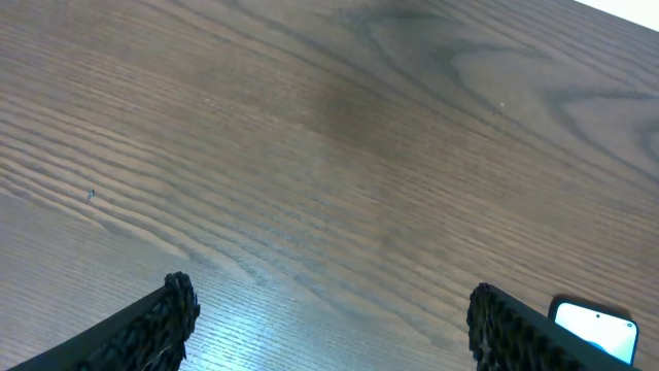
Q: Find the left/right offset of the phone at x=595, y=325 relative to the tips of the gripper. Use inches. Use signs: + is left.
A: -9.0
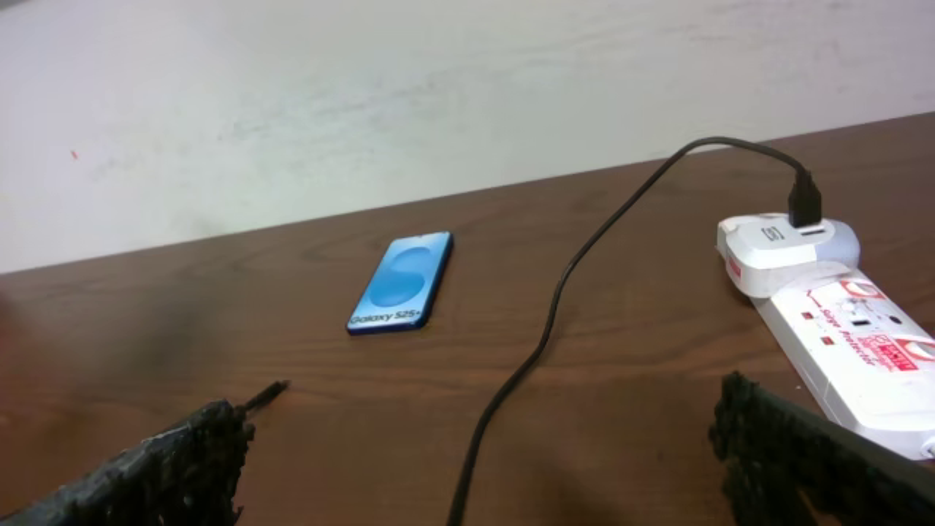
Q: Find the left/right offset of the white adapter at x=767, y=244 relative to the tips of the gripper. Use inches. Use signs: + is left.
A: -7.4
